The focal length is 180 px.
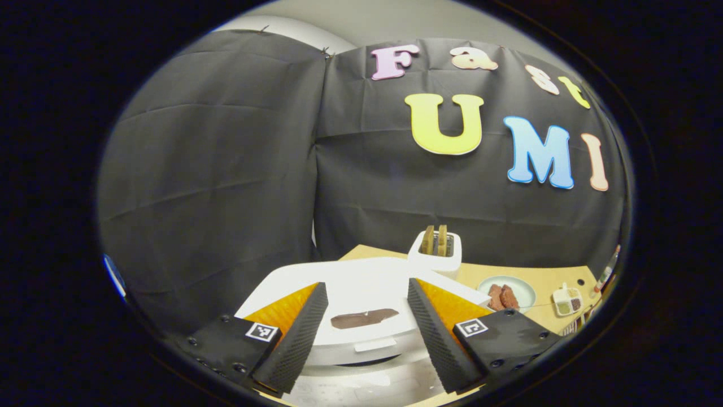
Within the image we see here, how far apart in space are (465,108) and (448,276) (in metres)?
0.713

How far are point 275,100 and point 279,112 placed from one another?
0.082m

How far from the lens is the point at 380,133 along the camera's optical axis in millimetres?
759

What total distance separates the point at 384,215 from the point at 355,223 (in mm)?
161

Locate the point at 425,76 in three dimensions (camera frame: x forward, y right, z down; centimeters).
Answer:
(61.1, 29.7, -69.5)

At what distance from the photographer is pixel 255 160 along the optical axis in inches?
25.66

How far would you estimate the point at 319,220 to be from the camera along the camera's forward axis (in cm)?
96.6

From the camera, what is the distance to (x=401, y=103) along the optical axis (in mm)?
690

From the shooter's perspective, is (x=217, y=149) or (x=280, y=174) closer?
(x=217, y=149)

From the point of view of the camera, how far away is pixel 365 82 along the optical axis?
2.471ft

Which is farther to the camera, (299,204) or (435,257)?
(299,204)

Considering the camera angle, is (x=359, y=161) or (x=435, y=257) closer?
(x=435, y=257)

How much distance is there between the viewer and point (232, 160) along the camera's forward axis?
569mm

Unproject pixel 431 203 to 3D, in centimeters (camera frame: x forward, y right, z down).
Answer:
(70.3, 28.5, -0.9)

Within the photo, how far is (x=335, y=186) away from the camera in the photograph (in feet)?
2.916

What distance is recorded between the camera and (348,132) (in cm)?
82.8

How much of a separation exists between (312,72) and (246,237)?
1091 millimetres
